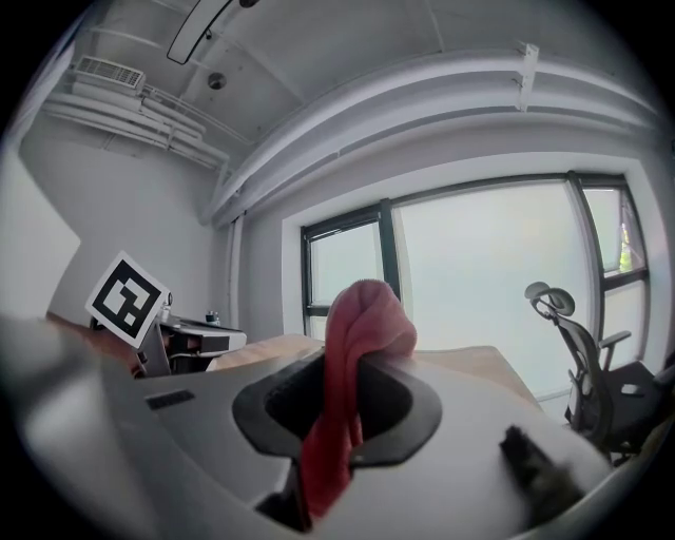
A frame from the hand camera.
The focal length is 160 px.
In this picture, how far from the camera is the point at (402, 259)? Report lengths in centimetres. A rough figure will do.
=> The distance between the lens and the point at (402, 259) is 118 centimetres.
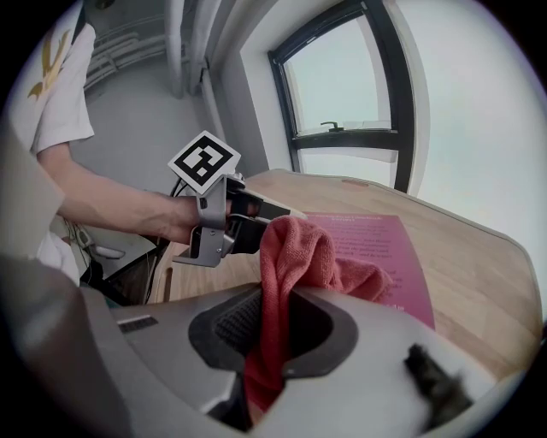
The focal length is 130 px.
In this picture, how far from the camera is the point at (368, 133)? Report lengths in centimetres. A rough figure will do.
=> The distance between the lens and the point at (368, 133) is 56 centimetres.
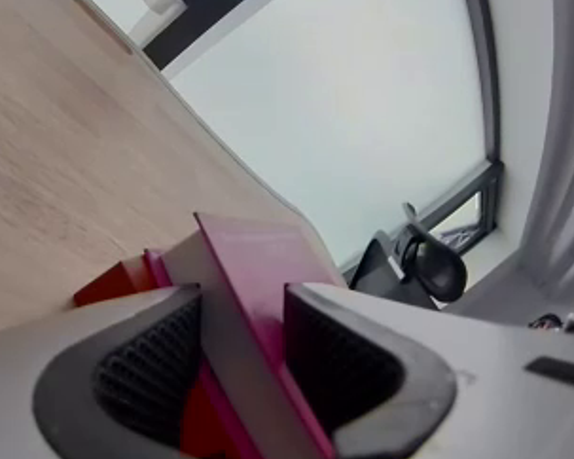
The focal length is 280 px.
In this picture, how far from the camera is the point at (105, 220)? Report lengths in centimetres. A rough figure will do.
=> The distance between the lens and the point at (105, 220) is 15 centimetres.
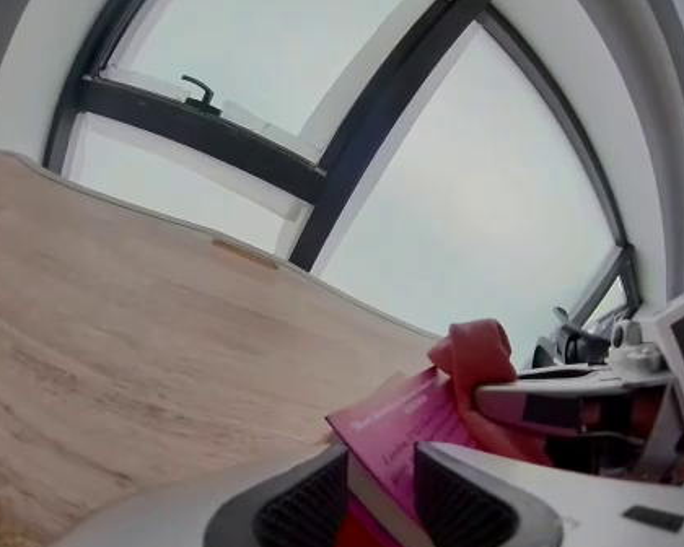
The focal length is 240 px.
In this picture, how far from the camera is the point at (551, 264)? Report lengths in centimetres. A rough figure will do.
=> The distance between the lens and the point at (551, 264) is 98 centimetres.
